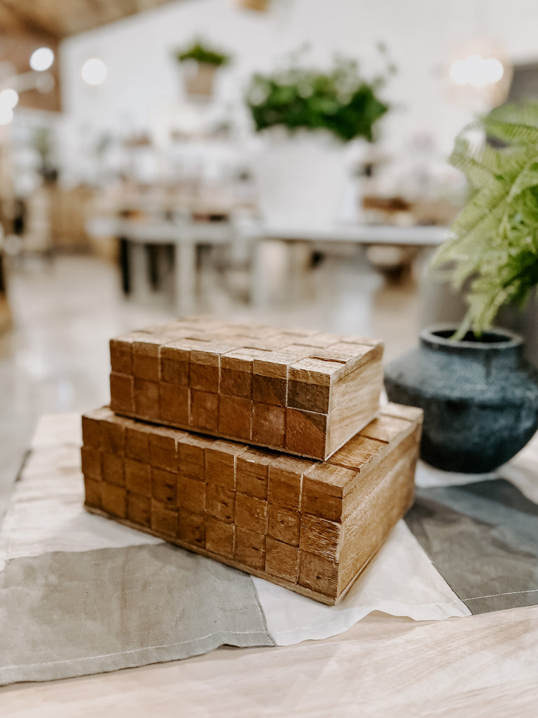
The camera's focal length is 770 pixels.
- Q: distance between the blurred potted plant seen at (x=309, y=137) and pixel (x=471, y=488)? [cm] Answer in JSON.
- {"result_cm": 132}
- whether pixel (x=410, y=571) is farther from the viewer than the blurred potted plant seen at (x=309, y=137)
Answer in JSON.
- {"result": false}
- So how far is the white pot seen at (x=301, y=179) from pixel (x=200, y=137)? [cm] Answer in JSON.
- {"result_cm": 141}
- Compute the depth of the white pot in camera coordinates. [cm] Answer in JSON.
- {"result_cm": 260}
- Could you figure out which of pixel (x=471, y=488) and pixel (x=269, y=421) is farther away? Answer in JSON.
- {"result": "pixel (x=471, y=488)"}
